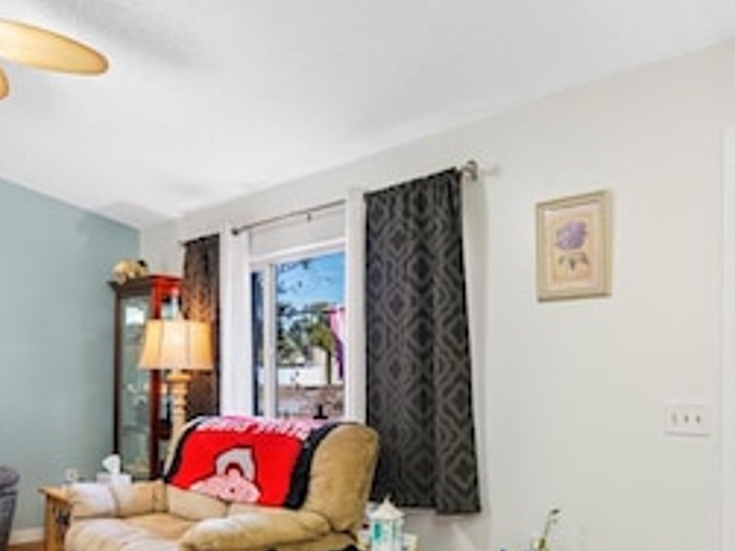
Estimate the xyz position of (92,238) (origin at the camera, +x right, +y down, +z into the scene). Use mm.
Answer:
(-1972, -209, 5807)

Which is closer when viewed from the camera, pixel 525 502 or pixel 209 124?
pixel 525 502

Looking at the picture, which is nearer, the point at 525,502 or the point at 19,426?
the point at 525,502

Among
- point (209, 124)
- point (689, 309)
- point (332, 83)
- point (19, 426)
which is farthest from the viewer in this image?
point (19, 426)

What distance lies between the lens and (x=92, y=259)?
19.0 ft

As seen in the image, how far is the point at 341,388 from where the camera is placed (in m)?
4.15

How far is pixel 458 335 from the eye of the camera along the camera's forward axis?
3227 mm

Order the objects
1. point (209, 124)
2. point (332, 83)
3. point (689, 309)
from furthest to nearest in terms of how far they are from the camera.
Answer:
point (209, 124)
point (332, 83)
point (689, 309)

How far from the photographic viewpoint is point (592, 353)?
2.80 meters

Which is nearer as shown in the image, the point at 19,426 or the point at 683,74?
the point at 683,74

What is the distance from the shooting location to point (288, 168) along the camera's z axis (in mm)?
4324

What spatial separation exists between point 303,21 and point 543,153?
1034 mm

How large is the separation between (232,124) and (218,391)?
1743 mm

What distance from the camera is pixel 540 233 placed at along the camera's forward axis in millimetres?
3049

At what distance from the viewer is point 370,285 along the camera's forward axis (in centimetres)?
372

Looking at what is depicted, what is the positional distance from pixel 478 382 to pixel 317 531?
95 cm

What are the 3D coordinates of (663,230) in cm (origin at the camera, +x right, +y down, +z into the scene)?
(104, -14, 264)

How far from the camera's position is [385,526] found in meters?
2.61

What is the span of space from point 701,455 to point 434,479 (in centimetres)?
118

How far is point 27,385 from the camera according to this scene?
213 inches

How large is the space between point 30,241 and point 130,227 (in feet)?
2.43

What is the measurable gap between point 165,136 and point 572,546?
2930mm

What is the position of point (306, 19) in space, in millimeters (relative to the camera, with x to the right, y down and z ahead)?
(-205, -896, 2967)
